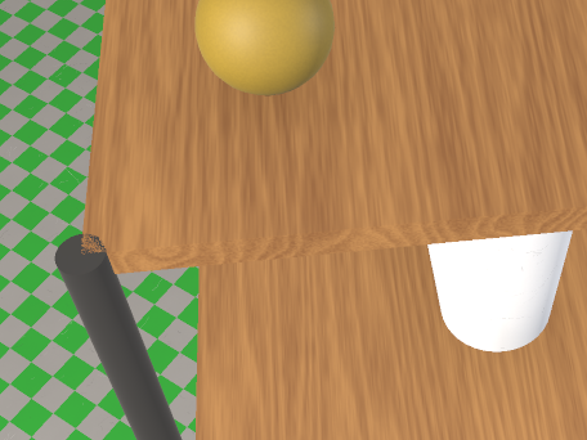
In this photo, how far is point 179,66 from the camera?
1.200 feet

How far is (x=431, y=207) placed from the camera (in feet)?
1.054

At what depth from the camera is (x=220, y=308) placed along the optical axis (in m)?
0.516

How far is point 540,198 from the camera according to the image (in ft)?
1.047

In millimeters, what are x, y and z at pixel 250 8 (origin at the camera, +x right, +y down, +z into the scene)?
(-12, -57, 324)

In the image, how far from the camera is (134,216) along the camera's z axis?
0.331 metres

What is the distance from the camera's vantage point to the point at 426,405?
0.475 metres

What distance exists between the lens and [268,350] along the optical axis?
1.641ft

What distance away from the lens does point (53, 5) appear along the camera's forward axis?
0.928 m
